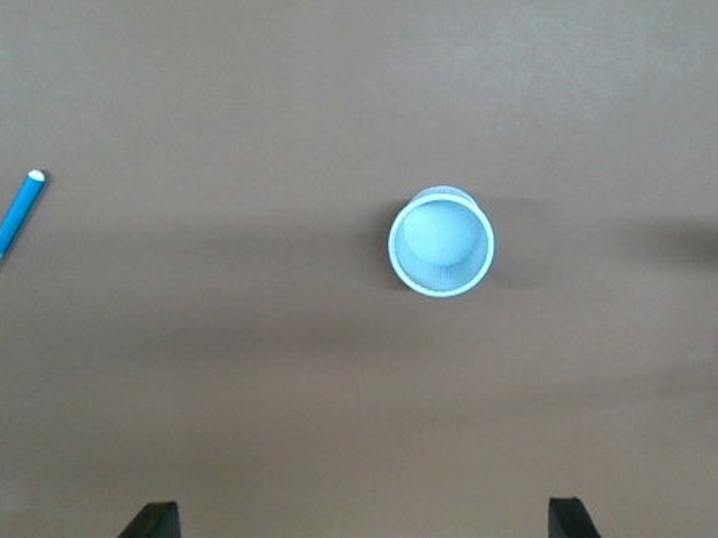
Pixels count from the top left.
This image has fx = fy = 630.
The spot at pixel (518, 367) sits 65.0 centimetres from the camera.
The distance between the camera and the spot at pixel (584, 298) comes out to 62.6 centimetres.
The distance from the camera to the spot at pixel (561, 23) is 57.2 centimetres.
